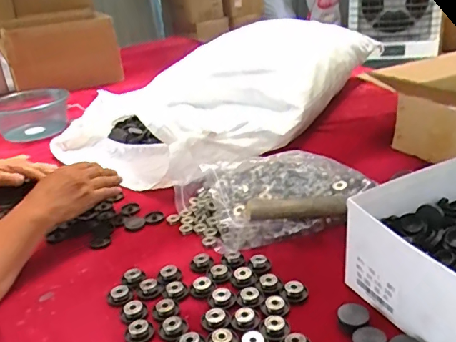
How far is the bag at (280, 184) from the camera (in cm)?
73.0
